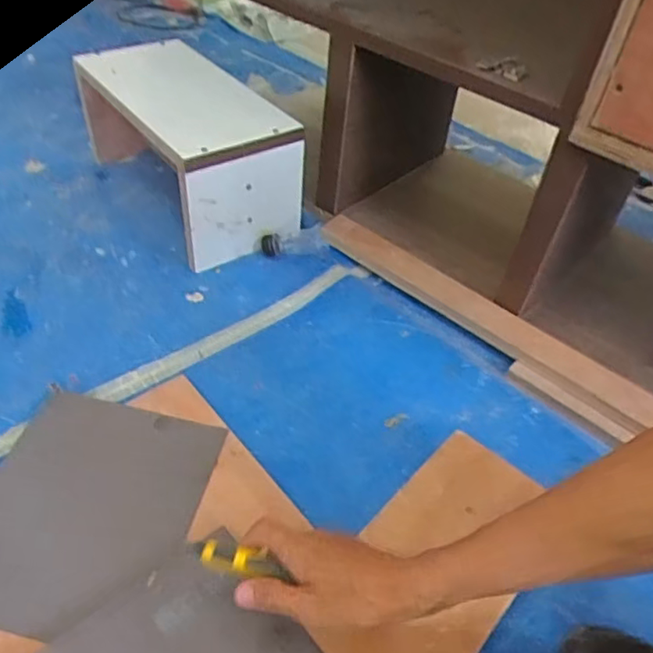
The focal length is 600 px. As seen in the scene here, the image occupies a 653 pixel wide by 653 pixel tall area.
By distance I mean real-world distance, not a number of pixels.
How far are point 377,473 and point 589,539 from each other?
32.4 cm

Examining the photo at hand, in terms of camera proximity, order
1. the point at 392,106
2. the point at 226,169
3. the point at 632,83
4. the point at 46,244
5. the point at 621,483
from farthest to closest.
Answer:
the point at 392,106 → the point at 46,244 → the point at 226,169 → the point at 632,83 → the point at 621,483

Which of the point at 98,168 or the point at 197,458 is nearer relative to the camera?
the point at 197,458

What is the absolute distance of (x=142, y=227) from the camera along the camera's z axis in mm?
938

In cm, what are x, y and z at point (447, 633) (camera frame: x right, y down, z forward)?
(10.0, 25.3, 49.7)

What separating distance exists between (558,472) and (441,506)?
0.15 metres

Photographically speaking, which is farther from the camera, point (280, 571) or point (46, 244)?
point (46, 244)

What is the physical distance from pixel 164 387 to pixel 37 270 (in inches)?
11.78

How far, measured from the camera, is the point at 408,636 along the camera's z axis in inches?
19.47

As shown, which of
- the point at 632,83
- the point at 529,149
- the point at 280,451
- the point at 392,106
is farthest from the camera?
the point at 529,149

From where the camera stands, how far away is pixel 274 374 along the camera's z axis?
733mm

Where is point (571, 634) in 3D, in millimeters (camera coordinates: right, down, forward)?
(213, 268, 523)

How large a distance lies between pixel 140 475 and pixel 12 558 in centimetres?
12.9

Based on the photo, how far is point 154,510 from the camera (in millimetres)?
590

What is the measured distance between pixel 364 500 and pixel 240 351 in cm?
25.2

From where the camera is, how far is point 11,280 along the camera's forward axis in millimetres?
820

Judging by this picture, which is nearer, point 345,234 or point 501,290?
point 501,290

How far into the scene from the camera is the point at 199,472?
24.35 inches

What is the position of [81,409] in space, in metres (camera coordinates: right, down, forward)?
(-0.262, 0.089, 0.644)

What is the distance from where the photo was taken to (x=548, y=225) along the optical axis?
0.76 metres

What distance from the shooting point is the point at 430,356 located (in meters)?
0.76

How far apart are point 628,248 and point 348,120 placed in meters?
0.50

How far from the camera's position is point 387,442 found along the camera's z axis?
679 millimetres
